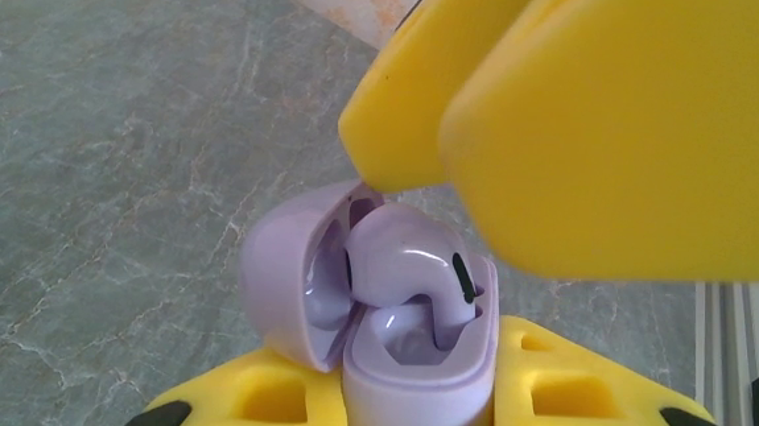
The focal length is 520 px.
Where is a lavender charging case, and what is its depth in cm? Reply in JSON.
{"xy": [417, 398], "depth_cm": 6.0}
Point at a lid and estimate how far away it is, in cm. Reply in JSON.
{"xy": [295, 282], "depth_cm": 6.1}
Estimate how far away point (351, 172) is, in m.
0.469
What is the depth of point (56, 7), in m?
0.499
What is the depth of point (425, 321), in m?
0.076
